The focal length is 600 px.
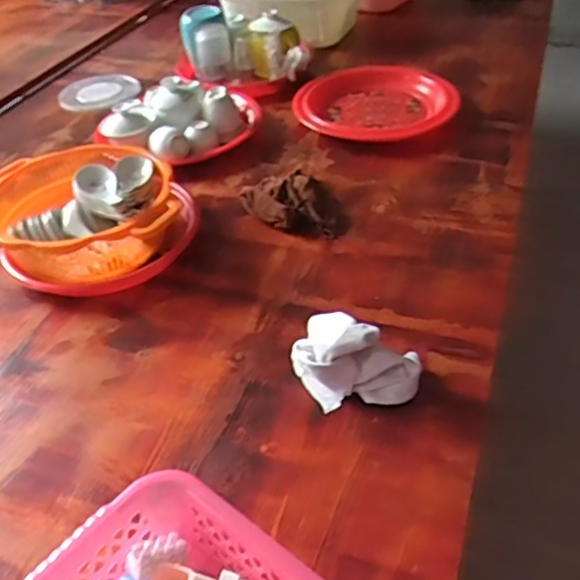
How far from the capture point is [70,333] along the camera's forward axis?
644mm

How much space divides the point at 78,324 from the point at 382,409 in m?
0.341

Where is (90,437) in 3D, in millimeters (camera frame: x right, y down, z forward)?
(-181, 134, 543)

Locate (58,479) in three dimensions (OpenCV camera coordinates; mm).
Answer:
(-199, 163, 516)

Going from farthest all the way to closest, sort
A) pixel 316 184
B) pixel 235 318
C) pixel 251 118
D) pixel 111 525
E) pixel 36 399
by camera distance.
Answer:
pixel 251 118 → pixel 316 184 → pixel 235 318 → pixel 36 399 → pixel 111 525

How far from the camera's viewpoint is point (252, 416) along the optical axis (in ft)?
1.797

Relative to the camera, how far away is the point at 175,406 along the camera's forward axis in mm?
562

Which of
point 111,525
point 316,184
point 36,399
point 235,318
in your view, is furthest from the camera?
point 316,184

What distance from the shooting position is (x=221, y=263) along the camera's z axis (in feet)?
2.368

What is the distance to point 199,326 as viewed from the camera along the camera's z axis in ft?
2.100

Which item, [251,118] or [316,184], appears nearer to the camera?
[316,184]

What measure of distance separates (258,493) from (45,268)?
373mm

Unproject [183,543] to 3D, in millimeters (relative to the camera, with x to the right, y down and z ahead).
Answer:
(-76, 182, 430)

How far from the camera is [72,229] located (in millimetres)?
717

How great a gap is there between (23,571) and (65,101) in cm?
89.4

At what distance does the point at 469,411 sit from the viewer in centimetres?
53.4

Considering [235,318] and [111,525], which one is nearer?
[111,525]

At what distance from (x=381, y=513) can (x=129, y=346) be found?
12.23 inches

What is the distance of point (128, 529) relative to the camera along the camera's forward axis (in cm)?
41.5

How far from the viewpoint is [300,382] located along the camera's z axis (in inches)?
22.50

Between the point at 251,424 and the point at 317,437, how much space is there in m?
0.061

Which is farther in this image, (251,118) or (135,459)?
(251,118)

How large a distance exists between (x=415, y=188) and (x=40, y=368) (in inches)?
19.79
